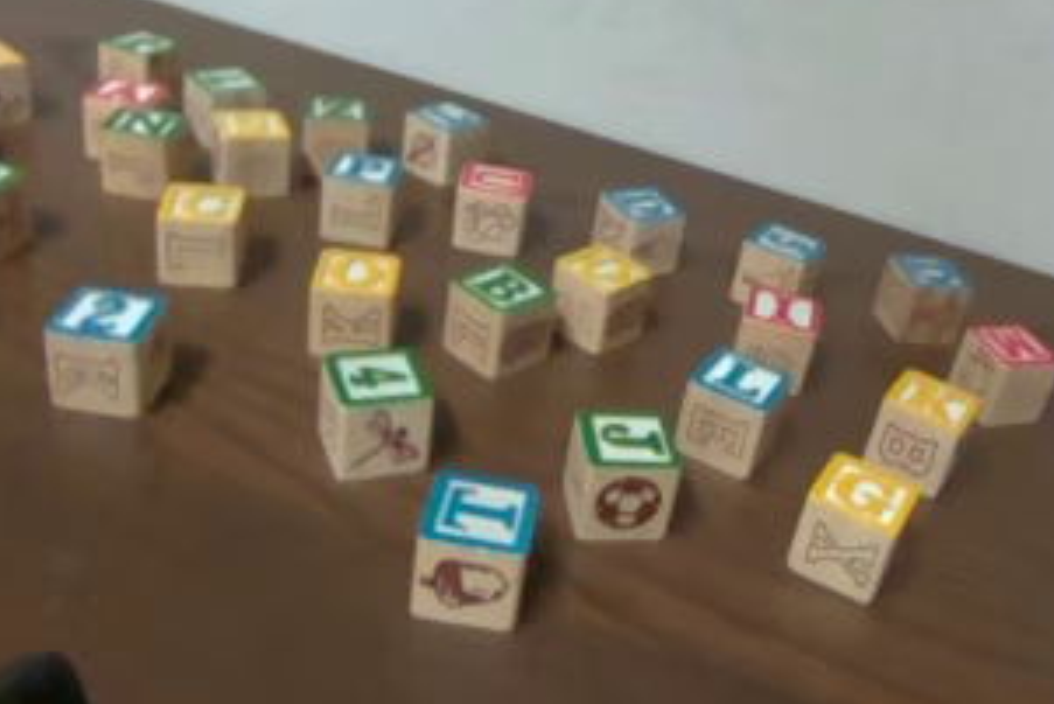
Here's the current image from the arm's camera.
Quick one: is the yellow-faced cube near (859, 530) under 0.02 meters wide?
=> no
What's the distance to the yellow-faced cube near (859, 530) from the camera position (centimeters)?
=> about 35 centimeters
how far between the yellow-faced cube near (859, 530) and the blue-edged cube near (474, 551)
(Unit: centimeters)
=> about 12 centimeters
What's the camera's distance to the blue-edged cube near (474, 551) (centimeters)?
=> about 31 centimeters
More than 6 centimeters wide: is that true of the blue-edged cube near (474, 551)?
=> no
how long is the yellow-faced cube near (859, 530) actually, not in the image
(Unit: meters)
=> about 0.04 meters
